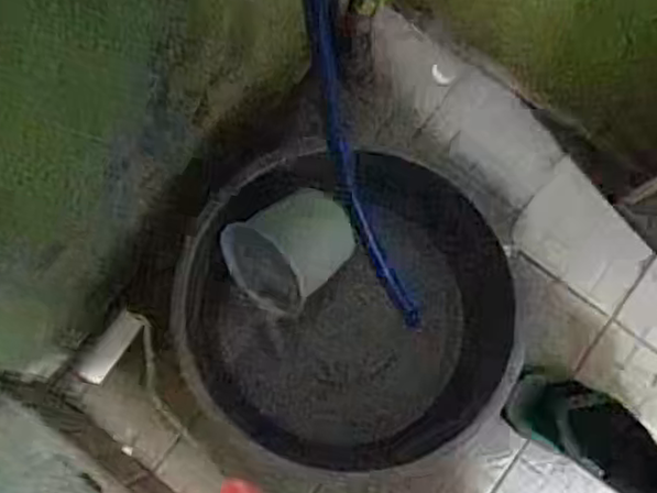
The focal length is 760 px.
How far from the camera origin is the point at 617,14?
0.947 m

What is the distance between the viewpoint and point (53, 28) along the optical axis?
0.767m

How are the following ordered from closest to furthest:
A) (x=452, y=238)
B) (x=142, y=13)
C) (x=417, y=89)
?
(x=142, y=13), (x=452, y=238), (x=417, y=89)

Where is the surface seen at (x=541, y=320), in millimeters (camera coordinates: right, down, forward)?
(310, 108, 1123)

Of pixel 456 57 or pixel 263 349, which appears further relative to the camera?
pixel 456 57

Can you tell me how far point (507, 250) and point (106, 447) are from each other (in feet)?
1.993

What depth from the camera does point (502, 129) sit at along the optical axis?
1.169m

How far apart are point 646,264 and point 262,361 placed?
0.575m

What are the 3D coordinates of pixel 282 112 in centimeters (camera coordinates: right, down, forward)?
(-5.6, -16.1, 91.3)

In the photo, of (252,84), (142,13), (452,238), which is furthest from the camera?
(452,238)

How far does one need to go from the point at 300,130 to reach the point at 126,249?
0.865 feet

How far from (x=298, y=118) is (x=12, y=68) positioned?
328 mm

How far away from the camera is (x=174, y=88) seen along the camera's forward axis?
0.846m

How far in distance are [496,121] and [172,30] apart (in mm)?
567

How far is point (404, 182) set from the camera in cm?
97.0

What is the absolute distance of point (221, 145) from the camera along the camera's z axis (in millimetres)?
913

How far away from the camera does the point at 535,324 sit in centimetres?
112.1

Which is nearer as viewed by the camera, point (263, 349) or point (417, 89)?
point (263, 349)

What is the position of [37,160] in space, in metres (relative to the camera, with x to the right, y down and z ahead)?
(-0.337, -0.100, 0.867)

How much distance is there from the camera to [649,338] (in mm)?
1118

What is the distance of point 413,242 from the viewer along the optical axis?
984mm

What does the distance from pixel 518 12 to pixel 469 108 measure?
15.3cm

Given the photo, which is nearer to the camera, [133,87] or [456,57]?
[133,87]
